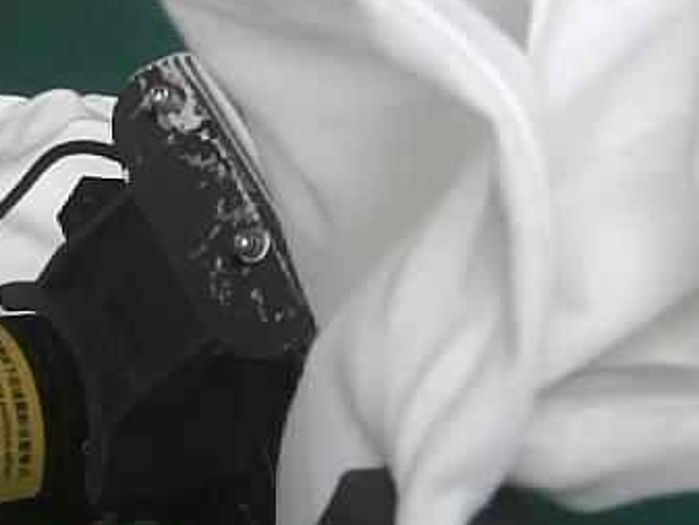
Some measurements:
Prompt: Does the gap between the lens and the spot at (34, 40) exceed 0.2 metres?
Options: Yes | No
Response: Yes

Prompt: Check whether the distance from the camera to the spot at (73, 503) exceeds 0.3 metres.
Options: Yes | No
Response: No

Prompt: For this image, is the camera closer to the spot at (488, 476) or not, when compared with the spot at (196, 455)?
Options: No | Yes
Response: Yes

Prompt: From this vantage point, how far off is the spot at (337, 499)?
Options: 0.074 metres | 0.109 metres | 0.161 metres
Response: 0.109 metres

